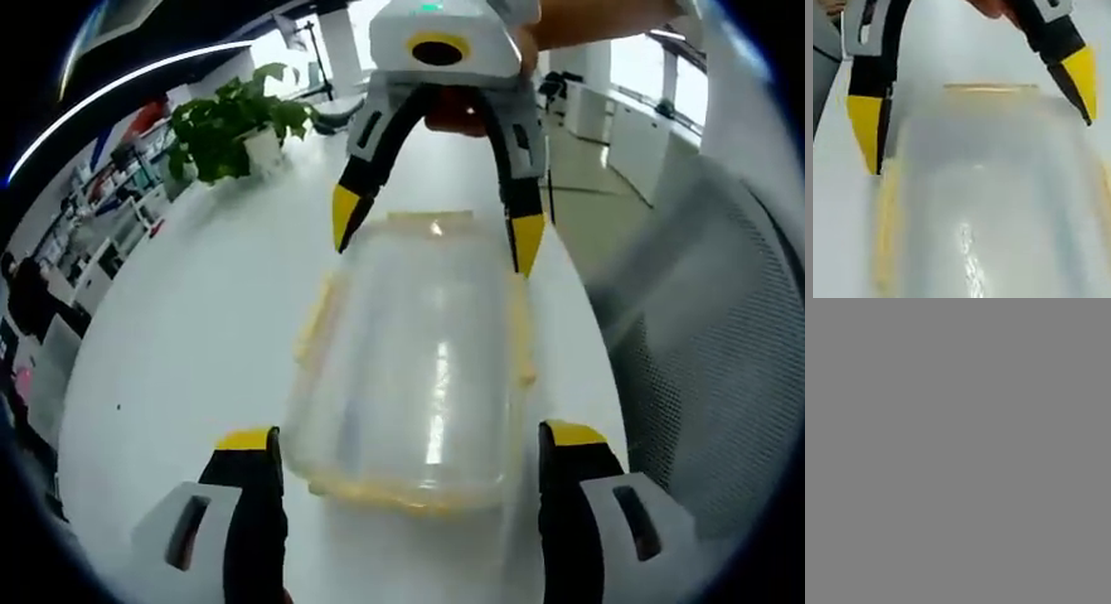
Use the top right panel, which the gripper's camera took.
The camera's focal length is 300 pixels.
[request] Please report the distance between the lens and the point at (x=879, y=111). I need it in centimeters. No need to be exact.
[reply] about 16 centimeters
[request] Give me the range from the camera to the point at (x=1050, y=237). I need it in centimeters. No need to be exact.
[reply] about 17 centimeters
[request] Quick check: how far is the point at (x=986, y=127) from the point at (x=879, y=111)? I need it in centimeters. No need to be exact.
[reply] about 8 centimeters
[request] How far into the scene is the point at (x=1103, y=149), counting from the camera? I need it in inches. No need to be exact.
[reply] about 10 inches
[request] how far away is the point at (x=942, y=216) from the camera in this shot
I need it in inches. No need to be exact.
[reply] about 7 inches
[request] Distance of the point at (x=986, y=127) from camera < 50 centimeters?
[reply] yes
